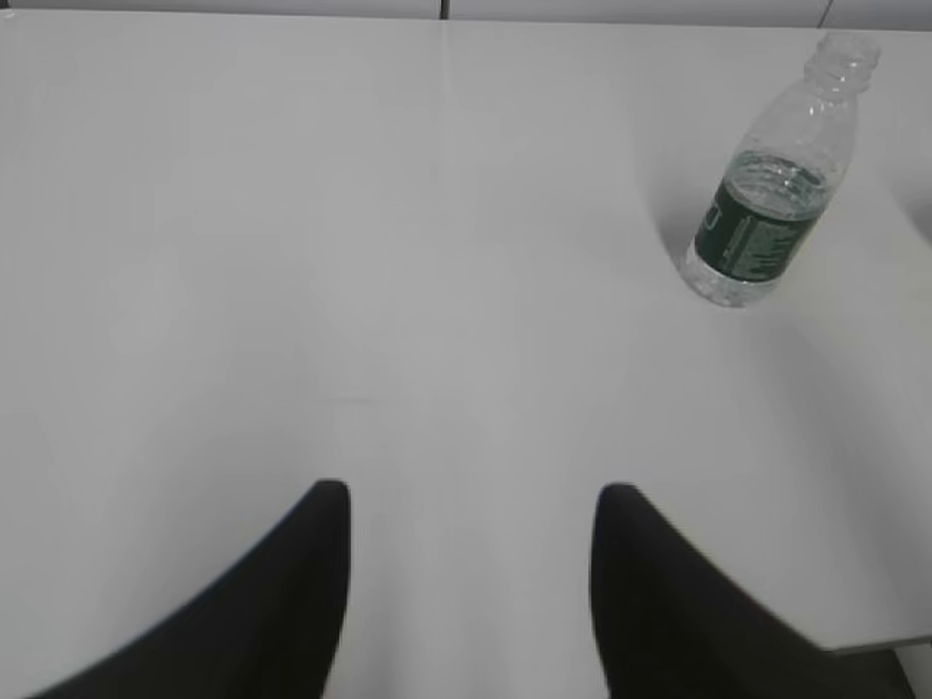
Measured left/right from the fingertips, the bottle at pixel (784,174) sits 17.4 cm to the right.
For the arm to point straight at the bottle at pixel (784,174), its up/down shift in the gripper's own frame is 0.7 cm up.
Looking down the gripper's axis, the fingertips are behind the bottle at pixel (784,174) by 30.9 cm.
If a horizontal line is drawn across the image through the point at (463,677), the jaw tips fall above it.
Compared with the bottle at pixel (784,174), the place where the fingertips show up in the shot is lower.
